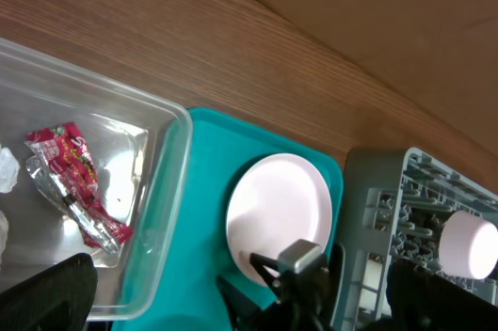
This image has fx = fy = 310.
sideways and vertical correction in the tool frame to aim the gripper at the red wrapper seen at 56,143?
left by 17.3cm, down by 3.7cm
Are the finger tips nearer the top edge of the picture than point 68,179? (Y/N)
N
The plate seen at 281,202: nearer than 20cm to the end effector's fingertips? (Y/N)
N
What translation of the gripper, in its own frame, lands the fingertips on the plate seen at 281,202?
right by 5.7cm, down by 18.4cm, forward by 31.6cm
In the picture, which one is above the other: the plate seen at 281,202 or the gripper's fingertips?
the plate seen at 281,202
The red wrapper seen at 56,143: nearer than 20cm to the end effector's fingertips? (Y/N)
N
